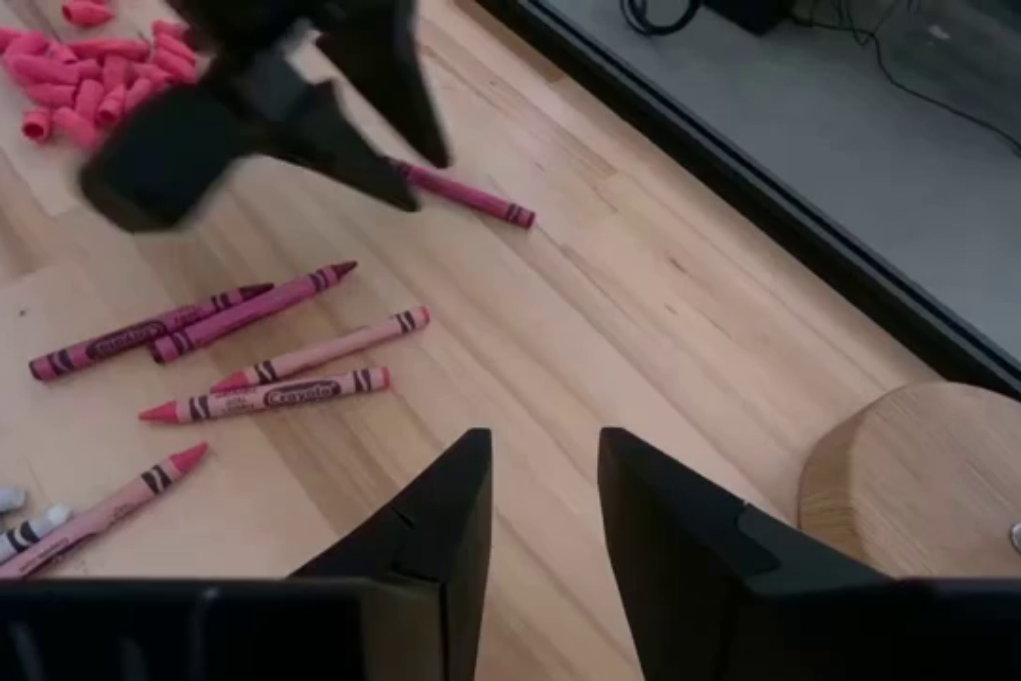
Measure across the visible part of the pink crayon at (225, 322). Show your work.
True size ≈ 8.9 cm
Opposite edges: (153, 355), (357, 264)
Size in pixels = √((357 − 153)² + (355 − 264)²) = 223 px
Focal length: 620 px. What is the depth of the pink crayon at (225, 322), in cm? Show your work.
Distance from the camera = focal length × true size / size in pixels = 620 × 8.9 / 223 = 24.7 cm
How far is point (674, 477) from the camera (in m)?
0.084
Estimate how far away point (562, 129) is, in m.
0.359
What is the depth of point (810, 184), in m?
1.700
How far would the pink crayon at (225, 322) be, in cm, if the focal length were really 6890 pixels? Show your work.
Distance from the camera = focal length × true size / size in pixels = 6890 × 8.9 / 223 = 275.0 cm
